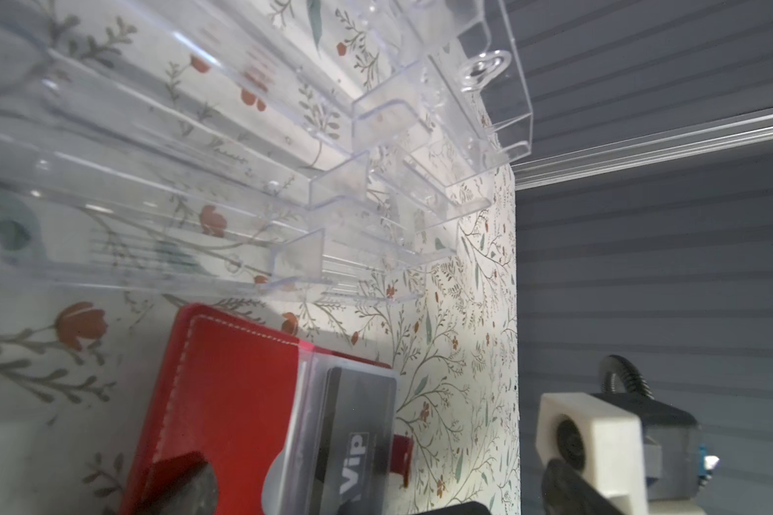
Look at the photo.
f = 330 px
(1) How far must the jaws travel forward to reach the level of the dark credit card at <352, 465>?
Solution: 4.0 cm.
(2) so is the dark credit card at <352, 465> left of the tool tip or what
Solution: yep
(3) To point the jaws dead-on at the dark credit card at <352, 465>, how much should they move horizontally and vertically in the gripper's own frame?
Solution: Left 1.1 cm and down 4.8 cm.
